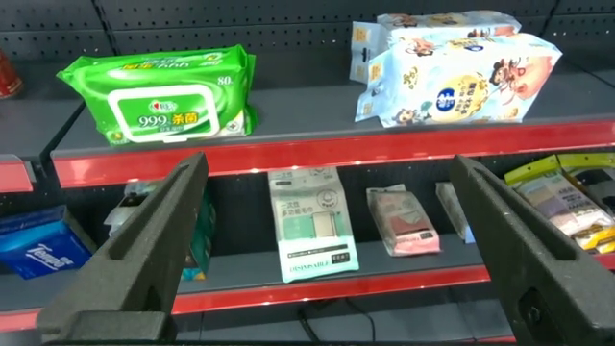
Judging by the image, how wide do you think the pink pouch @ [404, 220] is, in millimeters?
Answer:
~123 millimeters.
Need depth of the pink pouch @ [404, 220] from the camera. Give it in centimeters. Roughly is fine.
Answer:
~78 centimeters.
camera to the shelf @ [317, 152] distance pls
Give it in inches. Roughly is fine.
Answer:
~17 inches.
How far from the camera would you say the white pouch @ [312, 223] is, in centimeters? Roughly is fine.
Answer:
~71 centimeters.
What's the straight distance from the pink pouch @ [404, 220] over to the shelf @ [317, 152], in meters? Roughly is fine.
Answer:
~0.43 meters.
